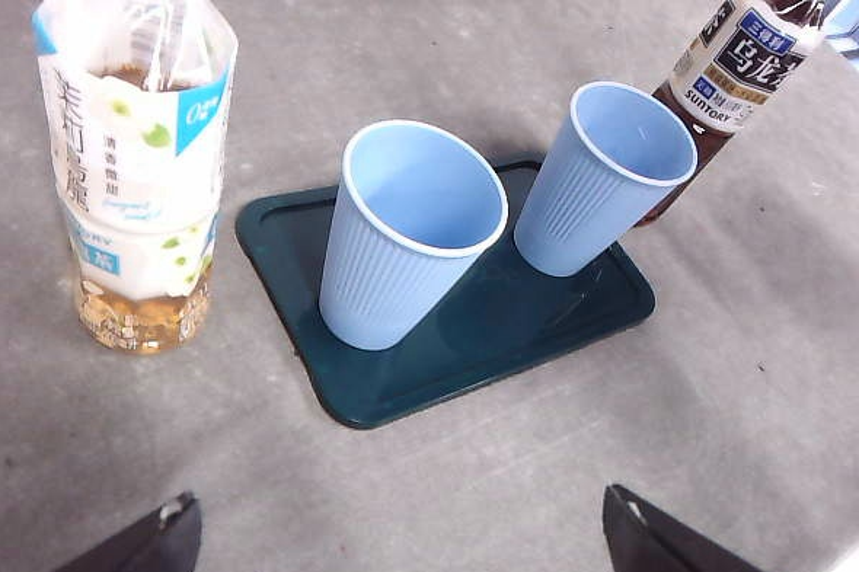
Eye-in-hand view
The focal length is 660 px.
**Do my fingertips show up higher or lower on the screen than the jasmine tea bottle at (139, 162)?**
The fingertips are lower in the image.

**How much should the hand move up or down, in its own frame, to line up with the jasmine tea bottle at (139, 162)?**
The up/down offset of the jasmine tea bottle at (139, 162) from the tool axis, in the gripper's frame, is 0.052 m up.

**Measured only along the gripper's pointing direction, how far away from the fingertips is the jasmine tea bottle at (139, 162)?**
For the fingertips to be even with the jasmine tea bottle at (139, 162), the arm must advance 0.133 m.

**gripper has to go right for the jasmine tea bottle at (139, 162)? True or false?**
False.

